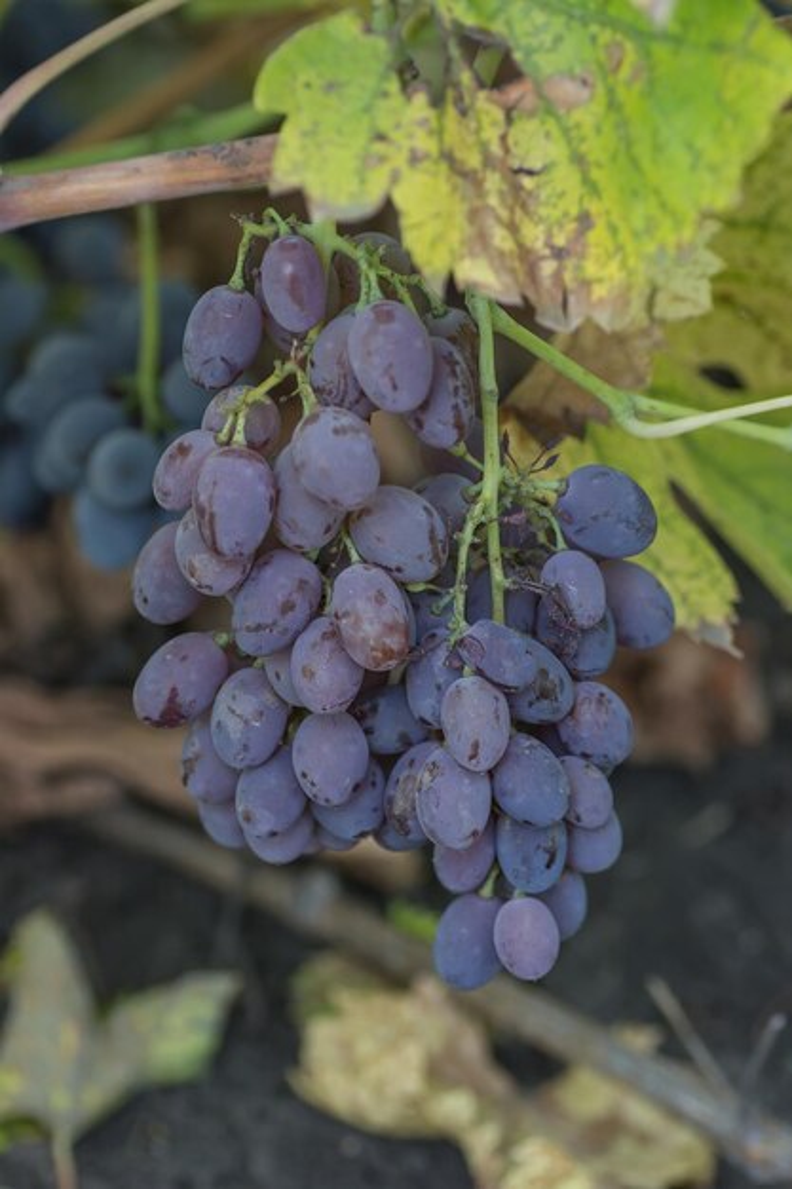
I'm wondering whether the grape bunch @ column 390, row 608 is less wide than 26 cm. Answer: Yep.
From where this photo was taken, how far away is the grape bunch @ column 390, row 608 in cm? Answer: 51.2 cm, roughly.
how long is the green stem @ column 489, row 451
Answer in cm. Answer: Around 7.2 cm long.
